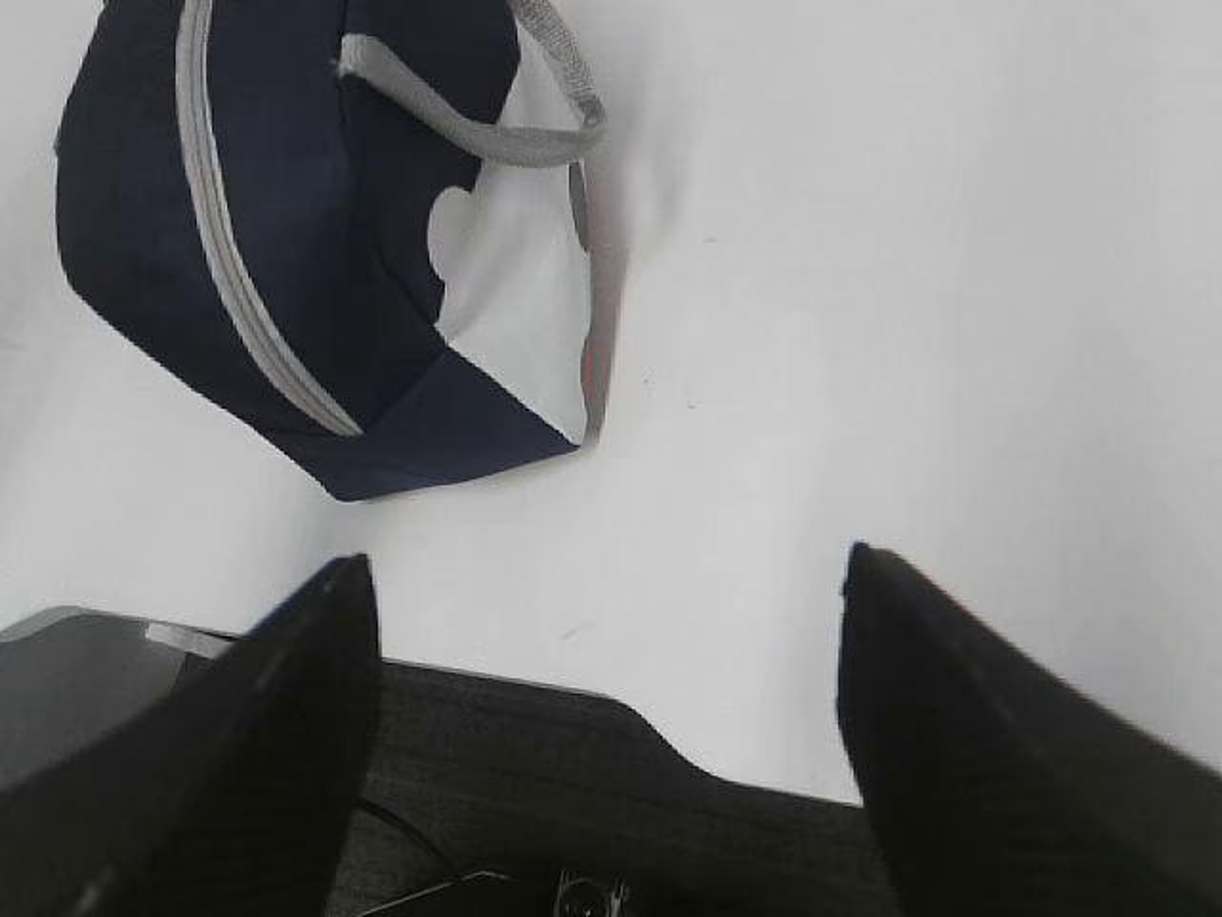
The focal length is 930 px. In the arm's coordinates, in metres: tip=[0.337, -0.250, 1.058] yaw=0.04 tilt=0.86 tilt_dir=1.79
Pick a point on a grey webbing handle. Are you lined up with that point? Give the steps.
Grey webbing handle: pixel (537, 148)
Going straight down, the gripper lands at: (736, 766)
Offset right in the image ~ -0.057 m
Offset up in the image ~ 0.227 m
Image right, in the arm's axes = (cos(yaw), sin(yaw)) = (cos(0.04), sin(0.04)) = (0.999, 0.040)
Image up, in the arm's axes = (-sin(yaw), cos(yaw)) = (-0.040, 0.999)
Move = offset right * image right + offset up * image up = -0.057 * (0.999, 0.040) + 0.227 * (-0.040, 0.999) = (-0.066, 0.224) m
Goal = tip + move = (0.337, -0.250) + (-0.066, 0.224) = (0.271, -0.026) m
Distance to move = sqrt((-0.066)**2 + 0.224**2) = 0.234 m
Lined up (within 0.02 m)? 0.234 >= 0.02, so no
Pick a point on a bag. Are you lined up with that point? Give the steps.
Bag: pixel (302, 205)
Going straight down, the gripper lands at: (736, 766)
Offset right in the image ~ -0.126 m
Offset up in the image ~ 0.174 m
Image right, in the arm's axes = (cos(yaw), sin(yaw)) = (cos(0.04), sin(0.04)) = (0.999, 0.040)
Image up, in the arm's axes = (-sin(yaw), cos(yaw)) = (-0.040, 0.999)
Move = offset right * image right + offset up * image up = -0.126 * (0.999, 0.040) + 0.174 * (-0.040, 0.999) = (-0.133, 0.169) m
Goal = tip + move = (0.337, -0.250) + (-0.133, 0.169) = (0.204, -0.081) m
Distance to move = sqrt((-0.133)**2 + 0.169**2) = 0.215 m
Lined up (within 0.02 m)? 0.215 >= 0.02, so no
